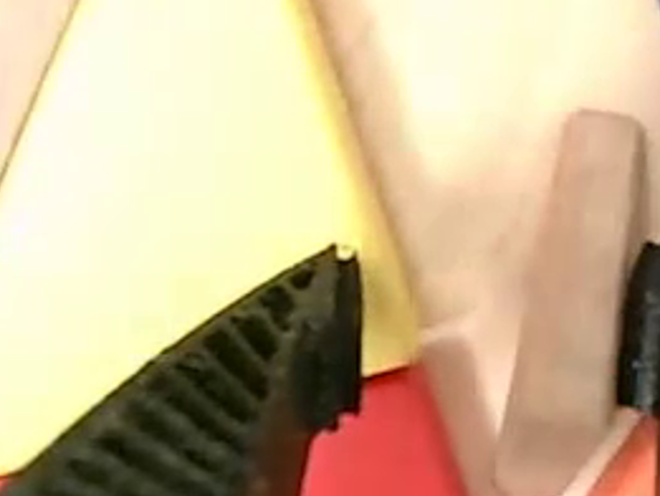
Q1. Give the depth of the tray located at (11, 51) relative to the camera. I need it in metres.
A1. Its depth is about 0.130 m.

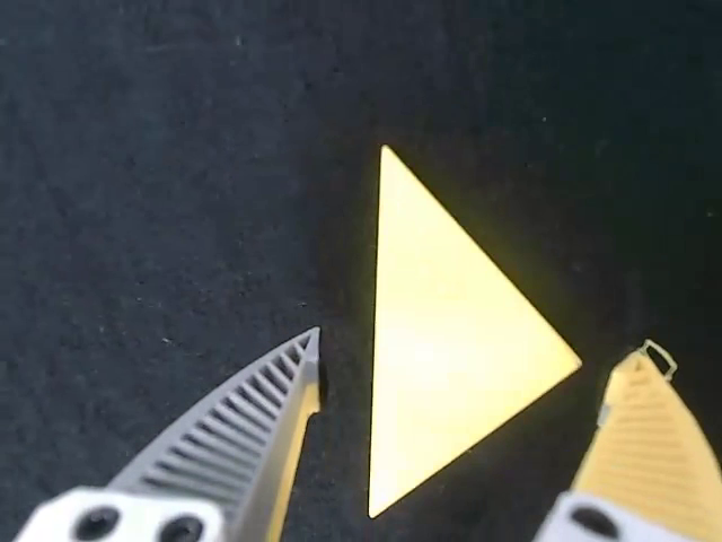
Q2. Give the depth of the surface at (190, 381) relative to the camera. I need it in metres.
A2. Its depth is about 0.140 m.

